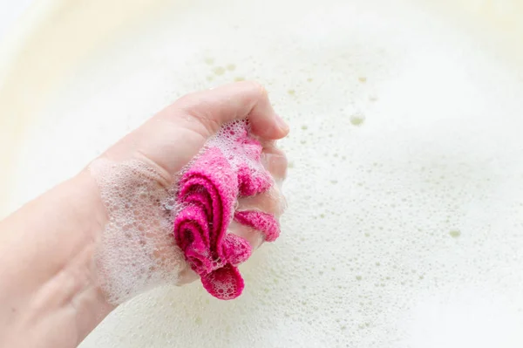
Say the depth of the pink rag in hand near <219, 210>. Around 46.4 cm
